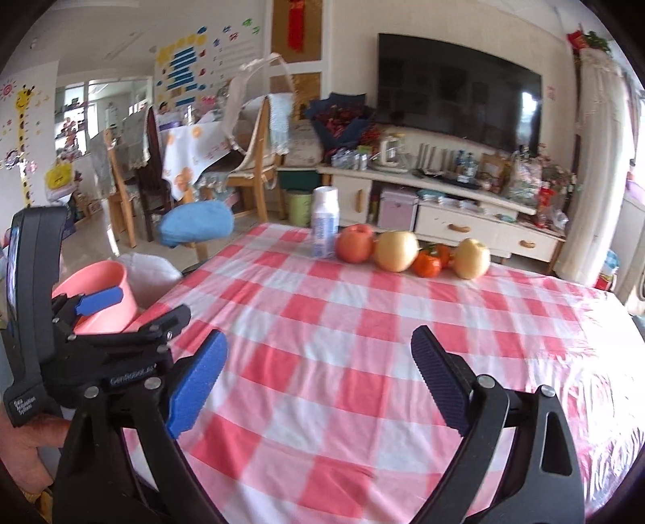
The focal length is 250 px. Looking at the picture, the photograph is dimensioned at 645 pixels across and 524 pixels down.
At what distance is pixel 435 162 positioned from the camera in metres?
1.465

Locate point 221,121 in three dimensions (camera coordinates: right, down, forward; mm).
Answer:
(-572, -832, 1204)

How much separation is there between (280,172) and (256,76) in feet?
2.841

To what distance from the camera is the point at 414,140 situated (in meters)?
1.433

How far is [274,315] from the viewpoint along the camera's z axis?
0.345 meters

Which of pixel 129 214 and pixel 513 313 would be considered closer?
pixel 513 313

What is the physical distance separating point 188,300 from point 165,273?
0.126 metres

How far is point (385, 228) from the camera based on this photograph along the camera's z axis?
145.5cm

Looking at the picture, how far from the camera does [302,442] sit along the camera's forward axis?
18.9 centimetres

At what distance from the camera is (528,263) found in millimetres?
1321

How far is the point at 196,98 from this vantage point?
1722 mm

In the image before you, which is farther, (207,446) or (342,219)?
(342,219)

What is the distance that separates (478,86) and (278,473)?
193.3 cm

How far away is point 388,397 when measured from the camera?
0.766 ft

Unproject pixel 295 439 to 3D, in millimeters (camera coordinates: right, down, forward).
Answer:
(-22, 169, 191)

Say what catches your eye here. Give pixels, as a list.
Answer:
- pink bin (101, 278)

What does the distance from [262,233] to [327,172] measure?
0.995 meters

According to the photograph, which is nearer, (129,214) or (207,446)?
(207,446)
